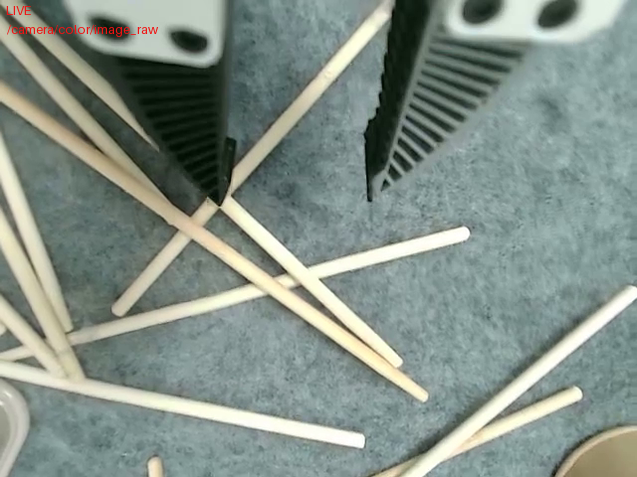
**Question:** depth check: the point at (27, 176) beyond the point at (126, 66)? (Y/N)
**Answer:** Y

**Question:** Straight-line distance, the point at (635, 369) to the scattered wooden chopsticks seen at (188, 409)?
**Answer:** Approx. 7.1 inches

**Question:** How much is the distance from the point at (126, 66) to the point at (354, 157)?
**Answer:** Approx. 3.5 inches

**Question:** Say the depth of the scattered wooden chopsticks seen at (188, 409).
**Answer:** Approx. 6.7 inches

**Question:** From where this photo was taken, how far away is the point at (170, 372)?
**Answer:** Approx. 6.7 inches

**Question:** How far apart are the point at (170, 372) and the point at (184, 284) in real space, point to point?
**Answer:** Approx. 1.4 inches

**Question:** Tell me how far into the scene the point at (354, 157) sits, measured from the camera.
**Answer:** Approx. 6.2 inches

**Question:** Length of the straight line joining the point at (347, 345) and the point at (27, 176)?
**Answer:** Approx. 4.9 inches

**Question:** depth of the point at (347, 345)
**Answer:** Approx. 6.6 inches

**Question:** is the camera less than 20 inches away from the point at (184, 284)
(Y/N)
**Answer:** Y

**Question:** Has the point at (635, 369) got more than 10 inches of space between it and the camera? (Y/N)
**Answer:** N

